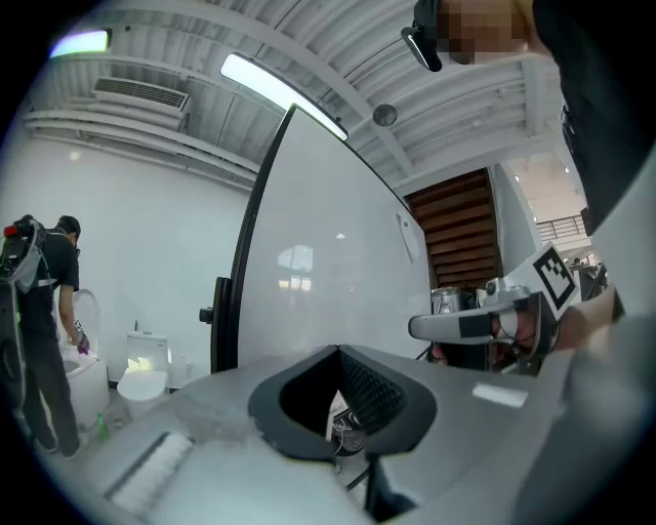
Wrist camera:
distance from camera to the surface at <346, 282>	41.7cm
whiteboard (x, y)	<328, 268>
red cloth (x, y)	red cloth not visible
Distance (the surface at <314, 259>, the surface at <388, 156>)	181.6cm
